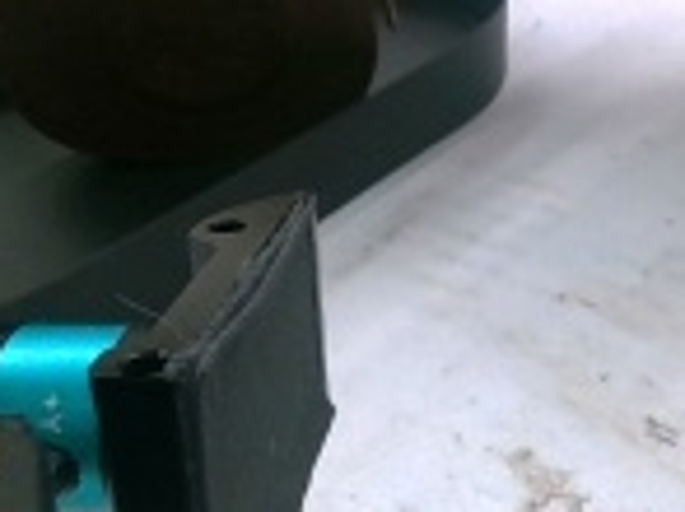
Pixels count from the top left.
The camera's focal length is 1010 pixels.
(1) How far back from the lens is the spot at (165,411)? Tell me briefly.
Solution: 7.7 centimetres, roughly.
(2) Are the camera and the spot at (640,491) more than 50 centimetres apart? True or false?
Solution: false
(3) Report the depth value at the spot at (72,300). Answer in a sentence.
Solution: It's 23.9 centimetres away.
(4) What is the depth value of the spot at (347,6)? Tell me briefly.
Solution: 28.7 centimetres.
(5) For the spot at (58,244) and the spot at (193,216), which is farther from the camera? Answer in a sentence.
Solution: The spot at (58,244) is the farther one.
